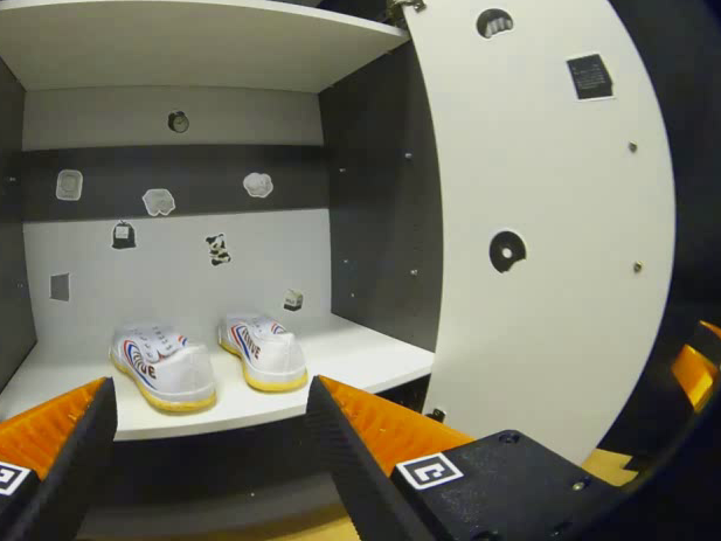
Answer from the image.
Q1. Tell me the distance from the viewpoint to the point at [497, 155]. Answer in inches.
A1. 13.8 inches

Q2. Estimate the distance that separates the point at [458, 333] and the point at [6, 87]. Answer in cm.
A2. 64.2 centimetres

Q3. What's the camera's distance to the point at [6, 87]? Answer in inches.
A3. 9.4 inches

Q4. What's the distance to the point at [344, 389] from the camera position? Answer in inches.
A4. 5.8 inches

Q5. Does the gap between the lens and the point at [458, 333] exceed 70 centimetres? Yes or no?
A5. No

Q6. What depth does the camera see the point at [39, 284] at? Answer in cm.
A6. 38.4 centimetres

